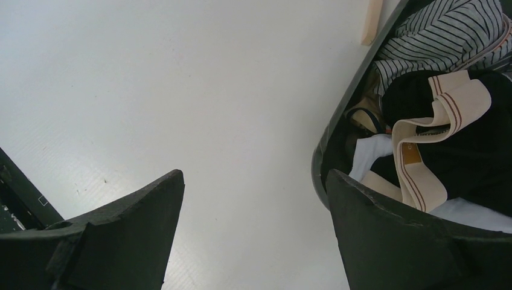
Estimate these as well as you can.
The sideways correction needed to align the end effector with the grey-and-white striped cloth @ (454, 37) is two hundred eight millimetres to the right.
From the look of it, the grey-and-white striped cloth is two hundred seventy millimetres from the camera.
